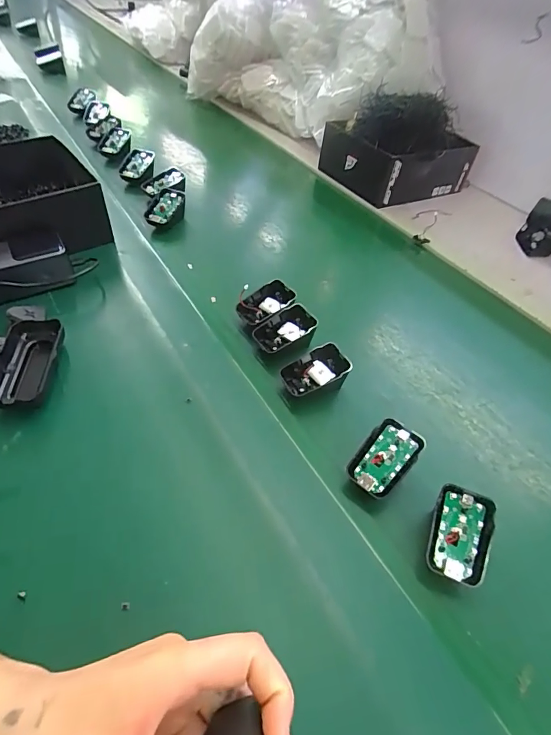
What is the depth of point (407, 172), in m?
0.785
